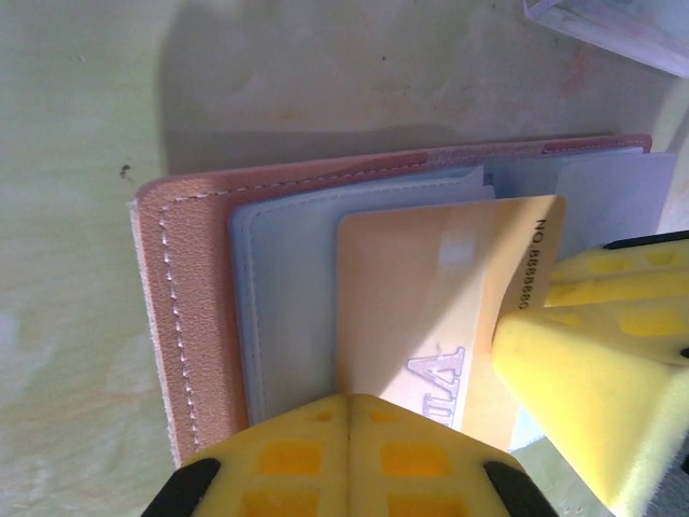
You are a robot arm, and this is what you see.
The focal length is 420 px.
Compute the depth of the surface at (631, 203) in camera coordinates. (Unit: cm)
13.4 cm

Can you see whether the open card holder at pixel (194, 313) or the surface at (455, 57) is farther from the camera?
the surface at (455, 57)

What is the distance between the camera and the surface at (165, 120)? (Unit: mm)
64 mm

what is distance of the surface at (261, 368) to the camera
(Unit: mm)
78 mm

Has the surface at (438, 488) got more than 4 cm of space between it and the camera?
yes

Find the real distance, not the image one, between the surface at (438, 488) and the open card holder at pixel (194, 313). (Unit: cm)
4.6 cm

